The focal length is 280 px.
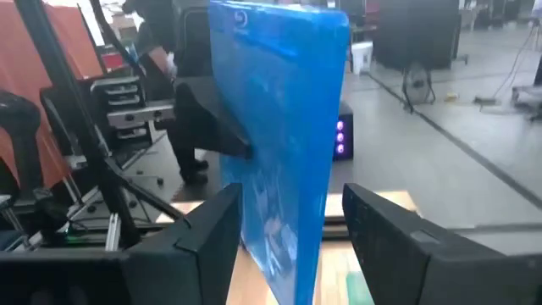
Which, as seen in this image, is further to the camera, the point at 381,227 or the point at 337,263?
the point at 337,263

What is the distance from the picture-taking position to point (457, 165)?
7.784ft

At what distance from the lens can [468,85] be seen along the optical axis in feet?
13.675

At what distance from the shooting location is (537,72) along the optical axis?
366.9 centimetres

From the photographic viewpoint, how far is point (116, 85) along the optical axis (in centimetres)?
20.0

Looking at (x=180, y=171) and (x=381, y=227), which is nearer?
(x=381, y=227)

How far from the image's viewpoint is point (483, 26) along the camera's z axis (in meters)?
4.827

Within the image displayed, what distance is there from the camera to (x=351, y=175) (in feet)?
8.036

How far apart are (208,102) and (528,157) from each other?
10.219ft

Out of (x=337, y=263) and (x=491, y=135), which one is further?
(x=491, y=135)

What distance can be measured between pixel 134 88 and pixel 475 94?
4734mm

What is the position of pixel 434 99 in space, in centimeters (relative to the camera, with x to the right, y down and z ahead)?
(238.3, -73.2, 391.4)

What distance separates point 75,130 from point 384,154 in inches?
104.03

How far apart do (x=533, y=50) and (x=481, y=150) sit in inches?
125.70

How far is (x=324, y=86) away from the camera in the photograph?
0.087m

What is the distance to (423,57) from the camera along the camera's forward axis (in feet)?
15.840

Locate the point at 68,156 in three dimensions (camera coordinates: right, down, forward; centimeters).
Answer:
(-169.7, 5.1, 228.0)

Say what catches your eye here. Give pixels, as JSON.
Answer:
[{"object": "case", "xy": [279, 127]}]
